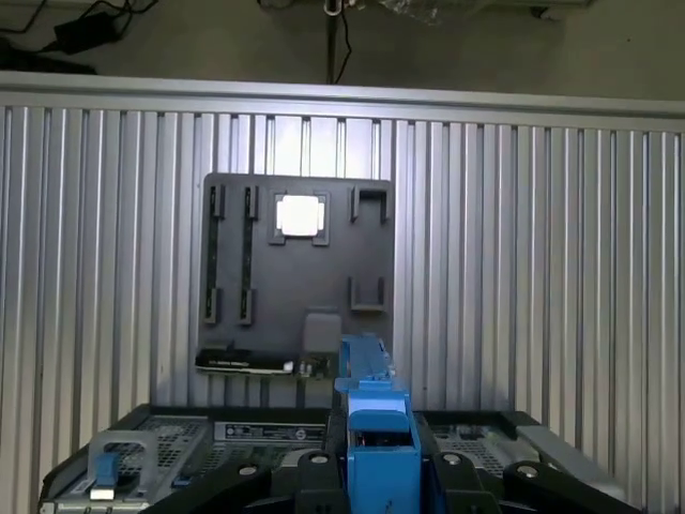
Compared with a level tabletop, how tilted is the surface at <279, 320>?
about 2°
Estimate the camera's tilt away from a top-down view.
about 4°
